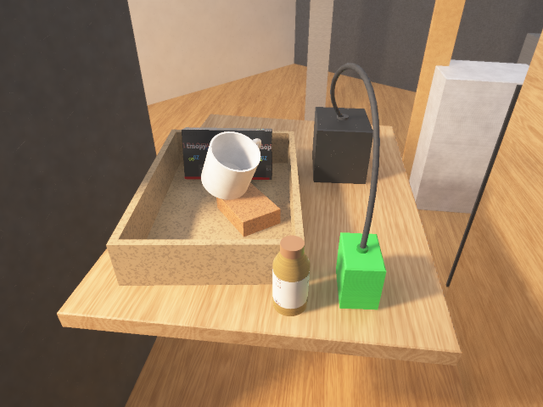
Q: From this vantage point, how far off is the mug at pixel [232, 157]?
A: 70.3 cm
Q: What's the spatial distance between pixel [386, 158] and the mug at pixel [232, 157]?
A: 39.1 cm
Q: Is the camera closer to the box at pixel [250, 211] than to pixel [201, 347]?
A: Yes
